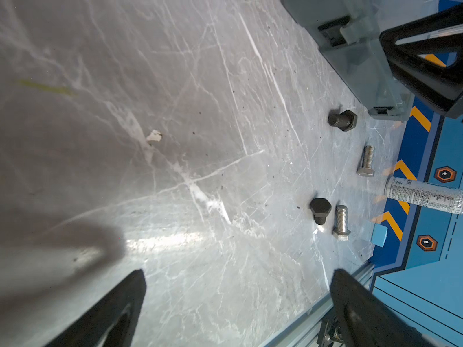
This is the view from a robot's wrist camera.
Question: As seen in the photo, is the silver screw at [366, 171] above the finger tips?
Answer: yes

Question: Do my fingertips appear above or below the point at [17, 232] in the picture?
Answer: below

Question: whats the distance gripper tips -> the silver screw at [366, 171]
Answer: 32.9 centimetres

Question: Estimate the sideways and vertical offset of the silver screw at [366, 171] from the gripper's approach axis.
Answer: right by 22.3 centimetres and down by 6.4 centimetres

